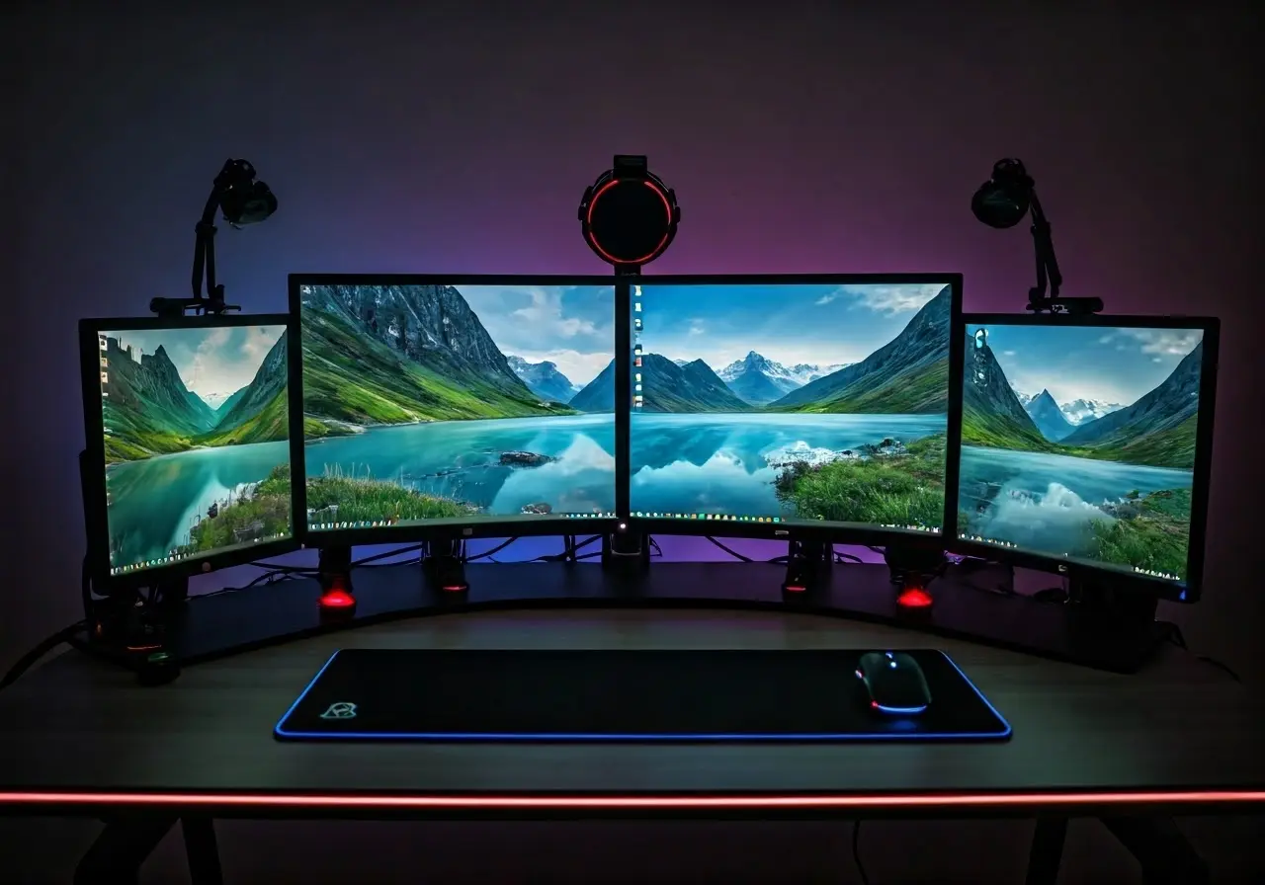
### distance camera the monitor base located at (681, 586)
177.8 cm

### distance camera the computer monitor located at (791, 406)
174.5 cm

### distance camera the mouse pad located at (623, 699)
139.1 cm

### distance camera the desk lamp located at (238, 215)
171.4 cm

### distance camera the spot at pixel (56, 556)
196.0 cm

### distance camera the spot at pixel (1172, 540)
152.5 cm

